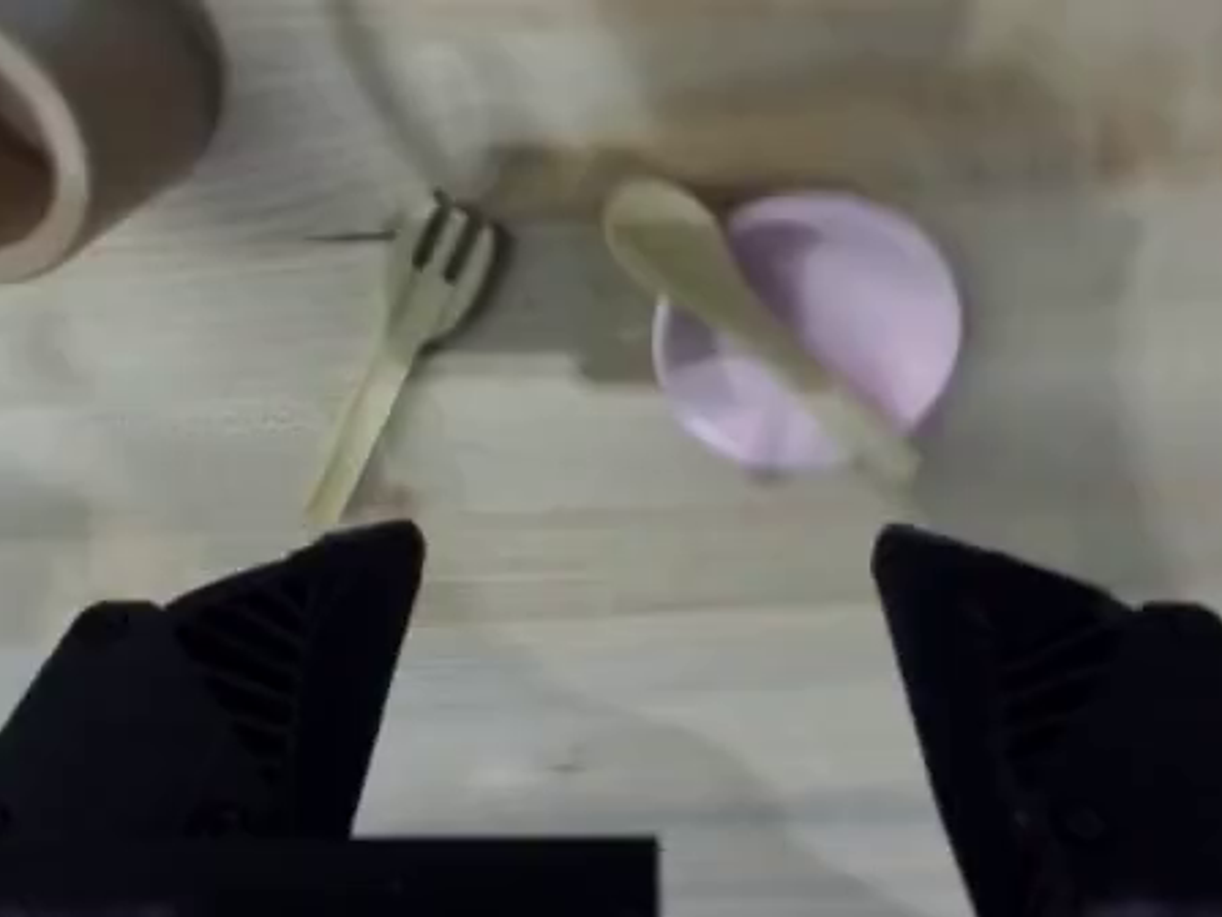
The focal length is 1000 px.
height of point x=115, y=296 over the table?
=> 0.0 inches.
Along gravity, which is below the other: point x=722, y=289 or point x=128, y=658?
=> Point x=722, y=289.
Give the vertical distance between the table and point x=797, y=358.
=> 0.6 inches.
